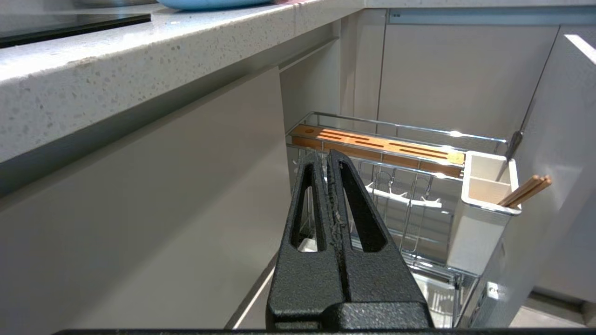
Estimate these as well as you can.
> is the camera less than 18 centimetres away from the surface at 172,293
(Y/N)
N
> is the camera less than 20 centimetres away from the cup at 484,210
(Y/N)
N
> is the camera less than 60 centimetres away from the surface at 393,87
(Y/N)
N
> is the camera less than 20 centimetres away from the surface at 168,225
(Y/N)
N
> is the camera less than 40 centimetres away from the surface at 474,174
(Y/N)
N
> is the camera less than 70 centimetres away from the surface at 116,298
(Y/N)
Y
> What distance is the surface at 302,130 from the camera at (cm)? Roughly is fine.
around 70 centimetres
